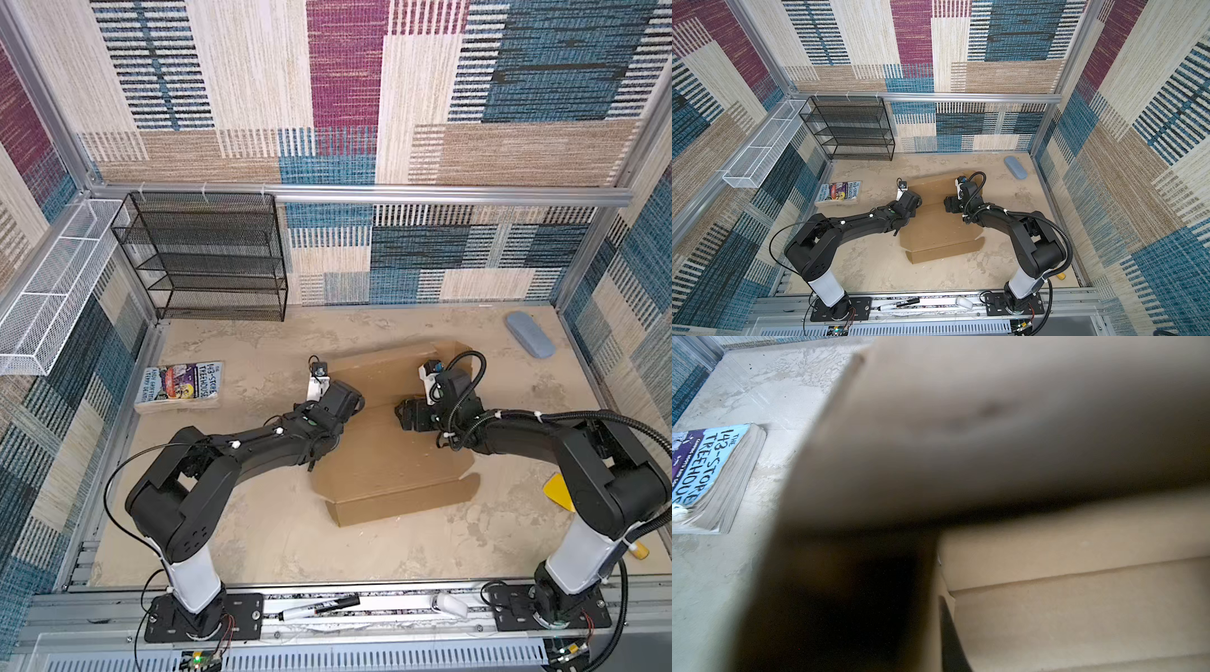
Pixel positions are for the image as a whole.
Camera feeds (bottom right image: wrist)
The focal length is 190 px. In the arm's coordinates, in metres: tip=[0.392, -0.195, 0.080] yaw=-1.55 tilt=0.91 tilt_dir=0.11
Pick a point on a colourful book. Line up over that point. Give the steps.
Colourful book: pixel (710, 475)
Spot straight below the gripper: (937, 601)
Gap right in the picture ≈ -0.241 m
Gap up in the picture ≈ 0.113 m
Picture right, in the arm's axes = (cos(yaw), sin(yaw)) = (cos(-1.55), sin(-1.55)) = (0.021, -1.000)
Picture up, in the arm's axes = (-sin(yaw), cos(yaw)) = (1.000, 0.021)
Move = gap right · picture right + gap up · picture up = -0.241 · (0.021, -1.000) + 0.113 · (1.000, 0.021) = (0.108, 0.243) m
New position = tip + move = (0.392, -0.195) + (0.108, 0.243) = (0.500, 0.048) m
Length of the move = √(0.108² + 0.243²) = 0.266 m
Lined up before the move (within 0.02 m)? 0.266 ≥ 0.02, so no
